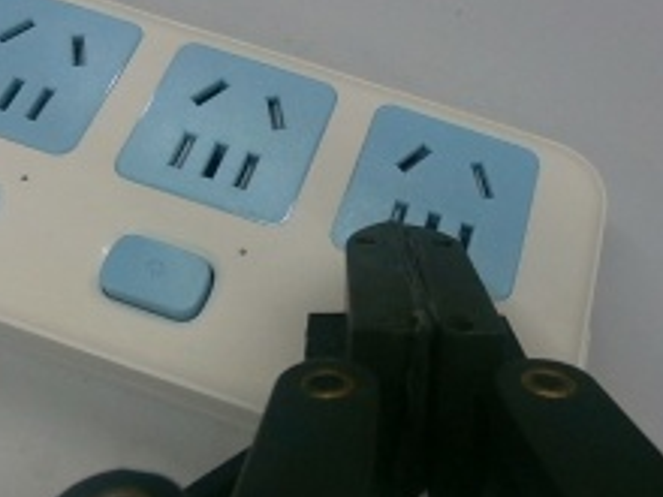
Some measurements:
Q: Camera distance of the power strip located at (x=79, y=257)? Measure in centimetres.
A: 11.2 cm
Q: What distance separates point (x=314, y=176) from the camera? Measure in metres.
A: 0.123 m
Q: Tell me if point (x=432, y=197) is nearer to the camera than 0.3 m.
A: Yep
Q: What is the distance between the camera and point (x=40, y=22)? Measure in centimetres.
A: 13.3 cm
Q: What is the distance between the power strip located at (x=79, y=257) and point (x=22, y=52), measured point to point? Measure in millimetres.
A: 47 mm
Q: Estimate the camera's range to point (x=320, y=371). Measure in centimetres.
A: 7.2 cm
